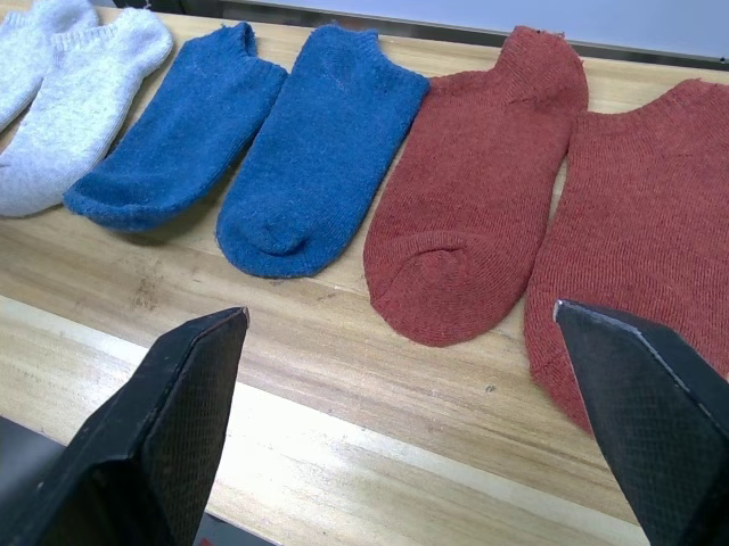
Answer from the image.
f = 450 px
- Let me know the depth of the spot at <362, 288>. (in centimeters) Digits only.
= 20.7
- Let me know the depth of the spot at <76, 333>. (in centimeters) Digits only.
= 22.7
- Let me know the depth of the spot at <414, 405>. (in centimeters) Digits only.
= 18.2
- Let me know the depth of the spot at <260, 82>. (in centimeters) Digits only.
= 27.4
